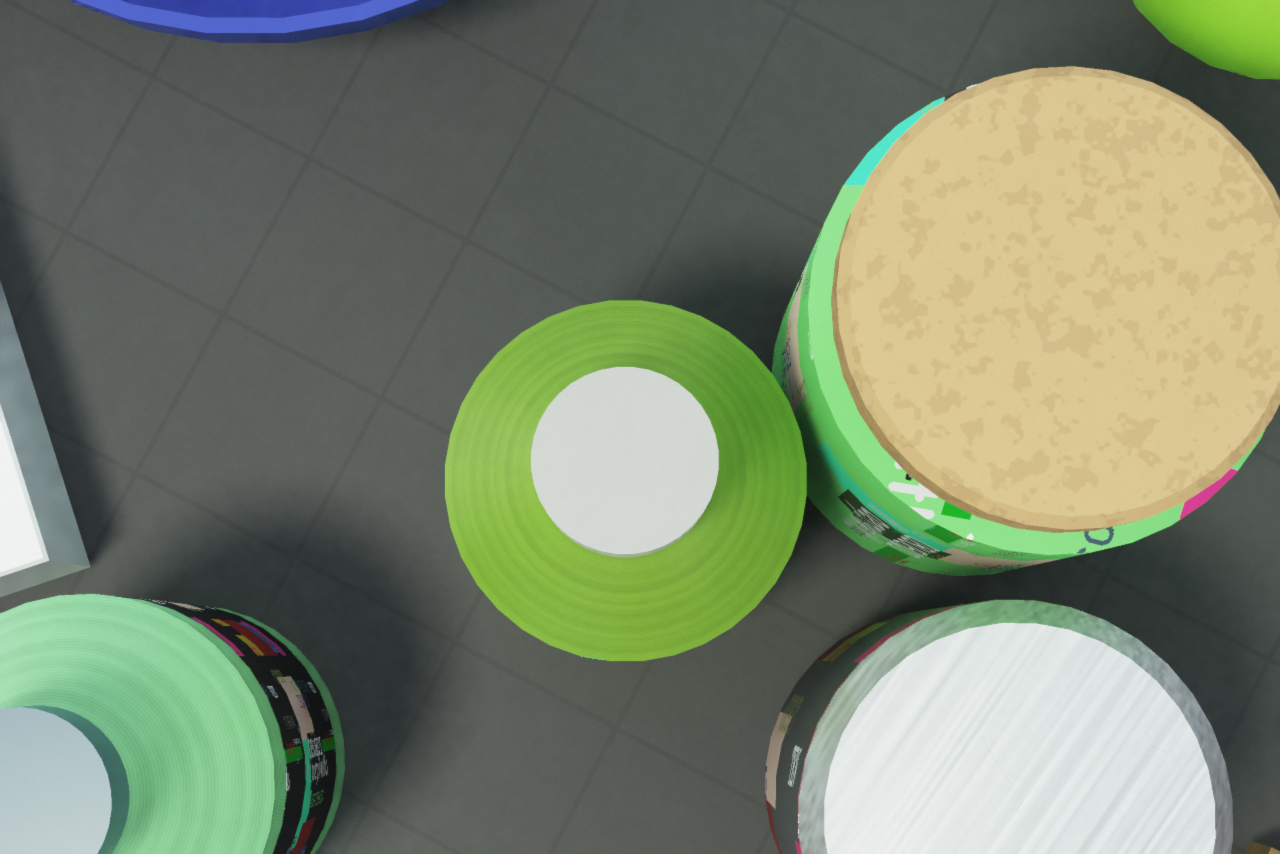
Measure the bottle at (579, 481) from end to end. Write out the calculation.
Physical span ≈ 6.4 cm
Edge pixels: (445, 486), (806, 475)
Apparent span = √((806 - 445)² + (486 - 475)²) = 361 px
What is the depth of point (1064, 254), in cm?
37.8
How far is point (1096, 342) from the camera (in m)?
0.38
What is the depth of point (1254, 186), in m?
0.38
